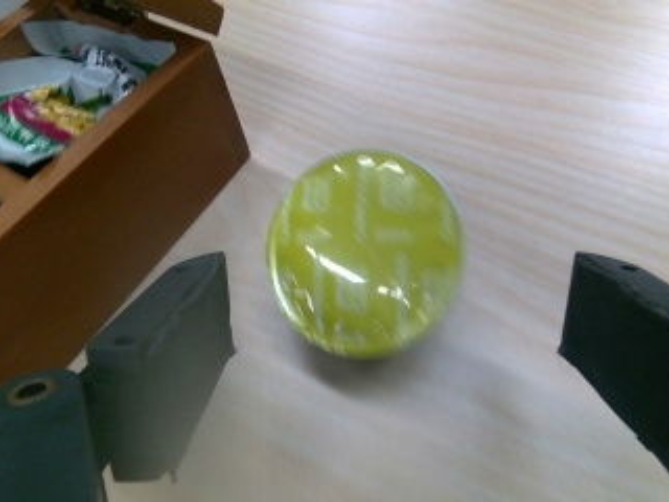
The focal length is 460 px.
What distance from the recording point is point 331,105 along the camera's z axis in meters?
0.189

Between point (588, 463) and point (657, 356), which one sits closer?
point (657, 356)

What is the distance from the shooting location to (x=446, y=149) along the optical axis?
172 mm

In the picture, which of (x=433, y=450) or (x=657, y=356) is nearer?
(x=657, y=356)

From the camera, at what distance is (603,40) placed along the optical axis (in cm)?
19.3

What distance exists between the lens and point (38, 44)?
154 mm

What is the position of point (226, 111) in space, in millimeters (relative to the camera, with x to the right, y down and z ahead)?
(-36, -47, 155)

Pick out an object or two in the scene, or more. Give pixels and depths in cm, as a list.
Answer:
- wooden box (72,252): 12.7 cm
- green capsule (364,254): 11.1 cm
- tabletop (594,116): 17.3 cm

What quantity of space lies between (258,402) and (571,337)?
9.0 centimetres

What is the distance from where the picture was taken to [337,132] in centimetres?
18.2

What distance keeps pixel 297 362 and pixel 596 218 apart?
0.367 feet

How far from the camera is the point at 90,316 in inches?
5.71

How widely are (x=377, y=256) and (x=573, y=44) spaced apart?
15.7cm

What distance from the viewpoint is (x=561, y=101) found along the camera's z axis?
0.586ft

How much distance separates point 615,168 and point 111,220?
0.171 m

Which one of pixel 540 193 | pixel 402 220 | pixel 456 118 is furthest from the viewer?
pixel 456 118

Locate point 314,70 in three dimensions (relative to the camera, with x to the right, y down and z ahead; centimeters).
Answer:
(-0.9, -8.0, 20.1)

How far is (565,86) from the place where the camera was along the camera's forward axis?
0.182 metres
